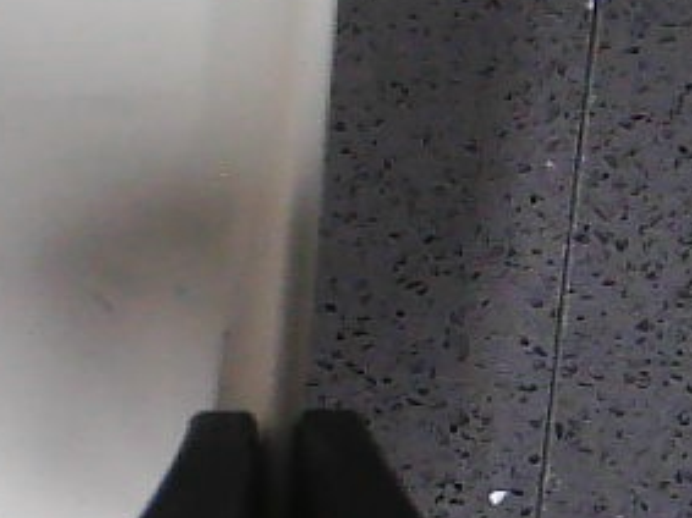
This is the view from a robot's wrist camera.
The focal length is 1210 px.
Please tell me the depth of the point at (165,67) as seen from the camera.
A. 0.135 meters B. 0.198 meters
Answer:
A
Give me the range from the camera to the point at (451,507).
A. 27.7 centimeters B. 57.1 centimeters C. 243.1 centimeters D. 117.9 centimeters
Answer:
A
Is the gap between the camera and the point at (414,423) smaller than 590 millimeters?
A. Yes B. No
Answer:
A
